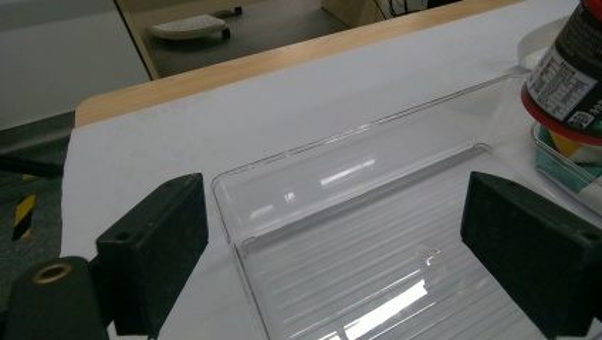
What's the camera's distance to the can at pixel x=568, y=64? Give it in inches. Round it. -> Roughly 6 inches from the viewpoint.
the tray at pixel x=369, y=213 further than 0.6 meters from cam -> no
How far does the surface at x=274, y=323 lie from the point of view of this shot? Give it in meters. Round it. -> Around 0.20 meters.
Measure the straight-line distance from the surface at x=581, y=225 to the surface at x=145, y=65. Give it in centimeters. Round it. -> Estimated: 149 centimeters.
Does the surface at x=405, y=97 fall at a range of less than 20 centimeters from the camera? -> no
